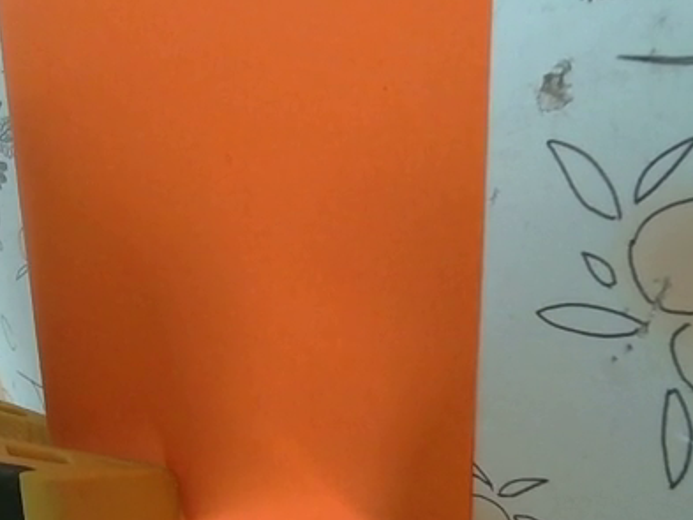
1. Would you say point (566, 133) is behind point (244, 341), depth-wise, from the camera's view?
nope
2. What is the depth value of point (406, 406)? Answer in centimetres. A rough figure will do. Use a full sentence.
The range from the camera to point (406, 406) is 9 centimetres.
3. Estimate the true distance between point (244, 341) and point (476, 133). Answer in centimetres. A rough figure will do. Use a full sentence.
The real-world distance between point (244, 341) and point (476, 133) is approximately 5 centimetres.
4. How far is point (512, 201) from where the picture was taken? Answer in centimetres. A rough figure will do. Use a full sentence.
From the lens, point (512, 201) is about 8 centimetres away.
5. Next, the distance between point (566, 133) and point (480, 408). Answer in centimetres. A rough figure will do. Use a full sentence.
Measured point to point, point (566, 133) and point (480, 408) are 3 centimetres apart.
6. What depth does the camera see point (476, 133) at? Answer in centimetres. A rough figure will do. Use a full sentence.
In this image, the depth of point (476, 133) is roughly 8 centimetres.
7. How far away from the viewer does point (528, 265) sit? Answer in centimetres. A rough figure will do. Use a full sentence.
Measured from the camera, point (528, 265) is 8 centimetres away.
